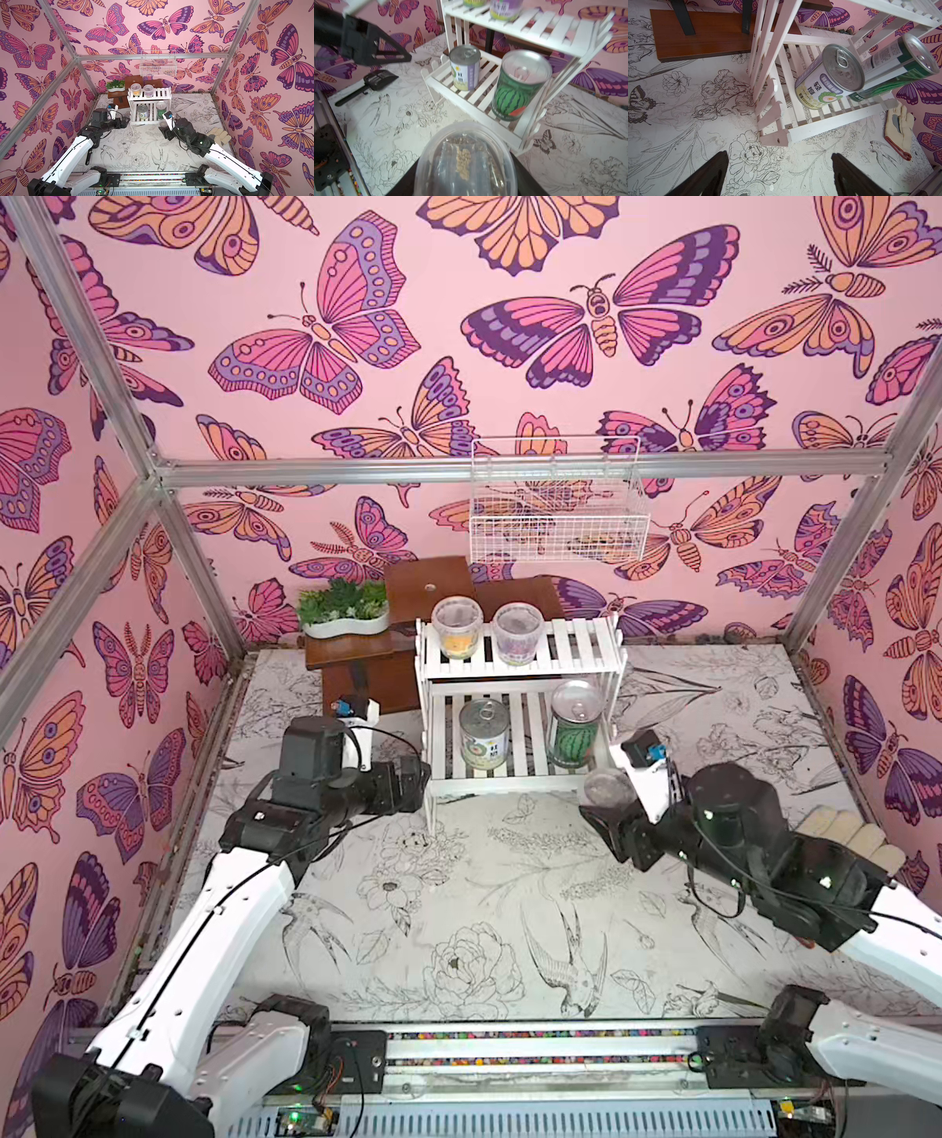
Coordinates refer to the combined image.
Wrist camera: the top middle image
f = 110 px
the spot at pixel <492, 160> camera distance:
8.4 cm
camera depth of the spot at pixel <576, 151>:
33.1 cm
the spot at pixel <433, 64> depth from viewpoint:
31.6 cm
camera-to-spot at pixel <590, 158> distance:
32.1 cm
